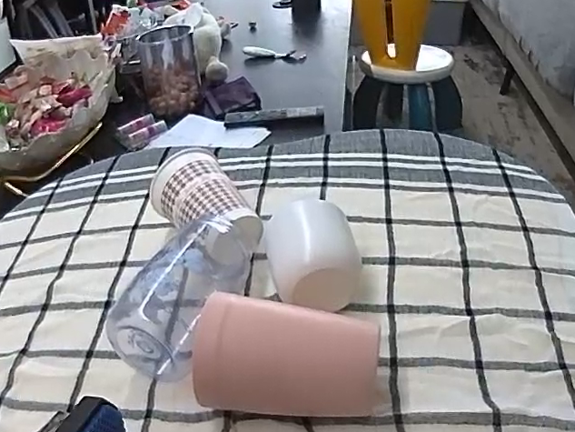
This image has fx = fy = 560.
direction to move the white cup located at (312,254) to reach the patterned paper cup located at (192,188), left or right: left
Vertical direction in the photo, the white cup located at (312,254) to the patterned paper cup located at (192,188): up.
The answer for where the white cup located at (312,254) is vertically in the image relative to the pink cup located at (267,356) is up.
